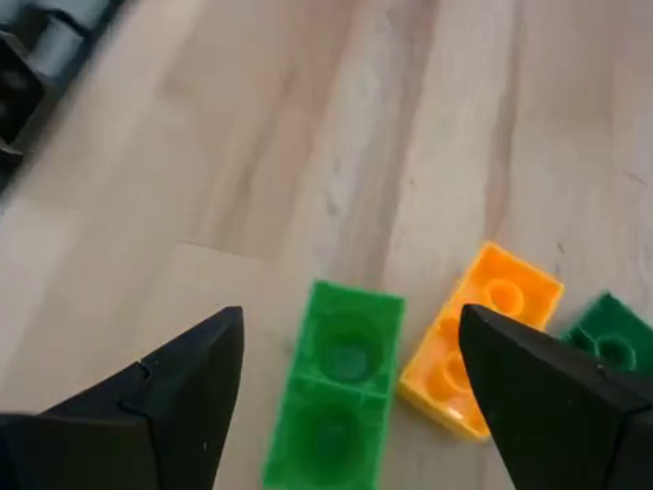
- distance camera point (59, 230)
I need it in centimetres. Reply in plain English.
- Looking through the camera, point (59, 230) is about 19.8 cm away.
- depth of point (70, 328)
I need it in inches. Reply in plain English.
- The z-distance from the camera to point (70, 328) is 7.0 in.
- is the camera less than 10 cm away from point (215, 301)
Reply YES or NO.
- NO.
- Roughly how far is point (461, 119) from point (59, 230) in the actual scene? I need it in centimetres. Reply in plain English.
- As the crow flies, point (461, 119) to point (59, 230) is 19.9 cm.
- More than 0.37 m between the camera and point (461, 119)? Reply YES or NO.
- NO.
